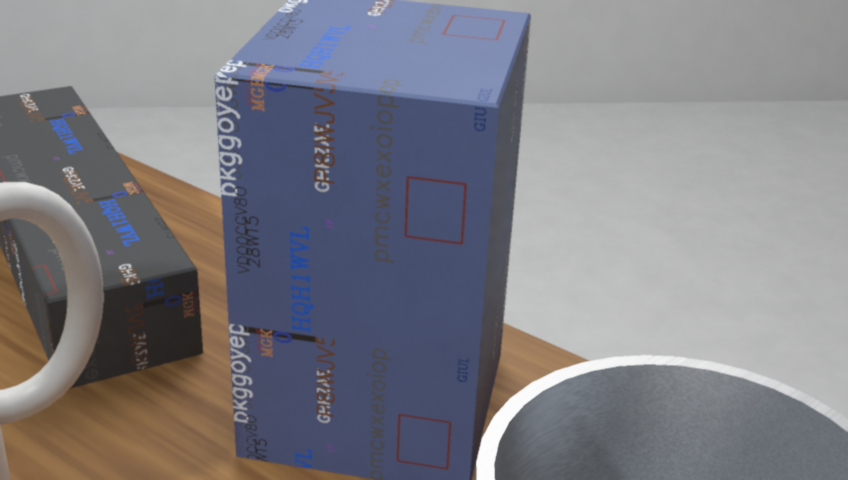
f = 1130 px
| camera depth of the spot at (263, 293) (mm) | 316 |
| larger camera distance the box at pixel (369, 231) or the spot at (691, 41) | spot at (691, 41) |
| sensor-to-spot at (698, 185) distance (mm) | 2403 |
